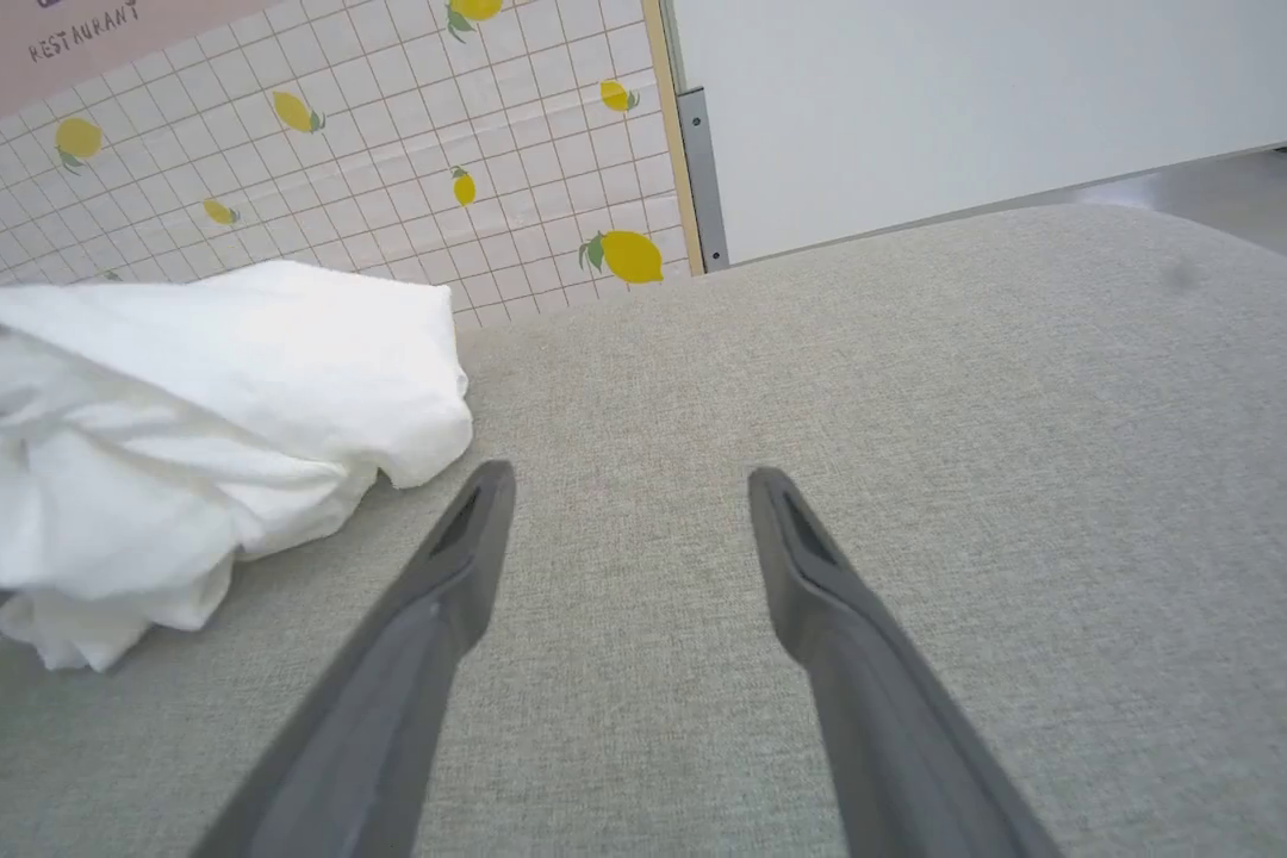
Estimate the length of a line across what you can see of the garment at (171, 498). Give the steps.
Physical size ≈ 13.1 cm
Edge pixels: (155, 284), (181, 630)
Apparent size = √((181 − 155)² + (630 − 284)²) = 347 px
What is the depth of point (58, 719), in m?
0.20
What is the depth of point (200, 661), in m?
0.20
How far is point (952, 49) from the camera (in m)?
0.87
